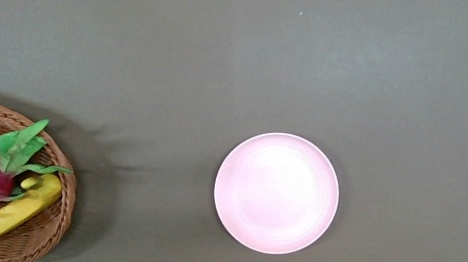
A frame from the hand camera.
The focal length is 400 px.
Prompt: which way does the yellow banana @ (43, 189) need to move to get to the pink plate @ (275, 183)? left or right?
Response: right

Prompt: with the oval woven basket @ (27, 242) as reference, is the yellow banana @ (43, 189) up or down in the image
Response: up

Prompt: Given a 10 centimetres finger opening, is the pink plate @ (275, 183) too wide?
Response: Yep

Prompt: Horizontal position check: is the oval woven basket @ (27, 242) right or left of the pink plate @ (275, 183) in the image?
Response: left

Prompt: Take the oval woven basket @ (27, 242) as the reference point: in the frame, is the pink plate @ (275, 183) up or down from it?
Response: up

